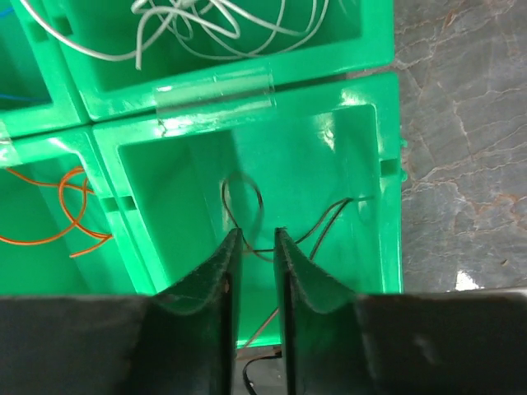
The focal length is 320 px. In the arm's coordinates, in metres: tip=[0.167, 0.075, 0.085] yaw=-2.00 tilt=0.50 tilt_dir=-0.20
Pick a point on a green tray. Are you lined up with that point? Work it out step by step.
Green tray: at (315, 146)
Where the gripper would land: (270, 184)
Gap right in the picture ≈ 0.028 m
Gap up in the picture ≈ 0.026 m
Picture right, in the arm's axes = (cos(yaw), sin(yaw)) = (cos(-2.00), sin(-2.00)) = (-0.416, -0.909)
Picture up, in the arm's axes = (-sin(yaw), cos(yaw)) = (0.909, -0.416)
Move = gap right × picture right + gap up × picture up = 0.028 × (-0.416, -0.909) + 0.026 × (0.909, -0.416) = (0.012, -0.036) m
Target = tip + move = (0.167, 0.075) + (0.012, -0.036) = (0.179, 0.039) m
Length of the move = √(0.012² + (-0.036)²) = 0.038 m
Lined up (within 0.02 m)? 0.038 ≥ 0.02, so no
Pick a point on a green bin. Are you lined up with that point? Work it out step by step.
Green bin: at (31, 269)
Where the gripper would land: (270, 184)
Gap right in the picture ≈ -0.161 m
Gap up in the picture ≈ -0.055 m
Picture right, in the arm's axes = (cos(yaw), sin(yaw)) = (cos(-2.00), sin(-2.00)) = (-0.416, -0.909)
Picture up, in the arm's axes = (-sin(yaw), cos(yaw)) = (0.909, -0.416)
Move = gap right × picture right + gap up × picture up = -0.161 × (-0.416, -0.909) + (-0.055) × (0.909, -0.416) = (0.017, 0.169) m
Target = tip + move = (0.167, 0.075) + (0.017, 0.169) = (0.184, 0.244) m
Length of the move = √(0.017² + 0.169²) = 0.170 m
Lined up (within 0.02 m)? 0.170 ≥ 0.02, so no
